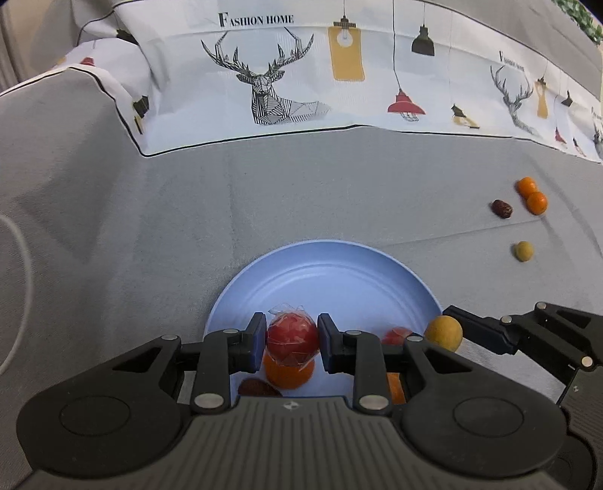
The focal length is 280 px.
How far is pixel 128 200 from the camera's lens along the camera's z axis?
0.29 meters

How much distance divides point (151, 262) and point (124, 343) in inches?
3.47

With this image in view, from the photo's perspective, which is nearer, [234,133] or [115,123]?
[115,123]

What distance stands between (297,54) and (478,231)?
0.40 m

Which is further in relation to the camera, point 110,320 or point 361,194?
point 361,194

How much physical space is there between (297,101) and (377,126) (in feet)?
0.45

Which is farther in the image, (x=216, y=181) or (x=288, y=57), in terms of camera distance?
(x=288, y=57)

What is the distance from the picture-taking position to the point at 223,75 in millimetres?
389

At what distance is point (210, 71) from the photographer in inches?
14.86

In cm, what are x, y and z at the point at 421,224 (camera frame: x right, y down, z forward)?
(14.8, -3.0, 29.8)

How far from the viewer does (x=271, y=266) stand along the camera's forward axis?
237 mm

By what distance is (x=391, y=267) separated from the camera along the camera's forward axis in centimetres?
24.0

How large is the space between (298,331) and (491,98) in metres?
0.70

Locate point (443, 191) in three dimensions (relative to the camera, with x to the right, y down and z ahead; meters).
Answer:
(0.203, -0.080, 0.332)

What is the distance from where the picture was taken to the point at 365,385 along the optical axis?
6.7 centimetres

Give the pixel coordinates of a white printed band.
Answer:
[377,87]

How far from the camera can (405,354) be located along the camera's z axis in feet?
0.29

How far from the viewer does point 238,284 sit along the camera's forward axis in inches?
8.71
